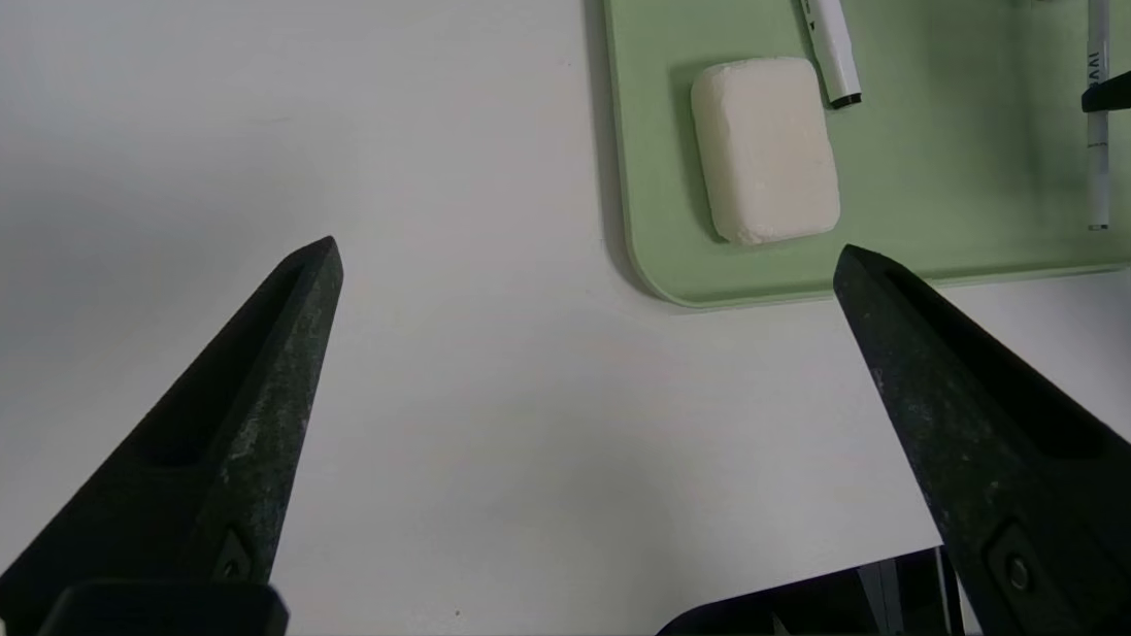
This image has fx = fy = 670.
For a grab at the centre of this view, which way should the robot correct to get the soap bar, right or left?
Right

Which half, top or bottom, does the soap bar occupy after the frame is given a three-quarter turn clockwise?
Top

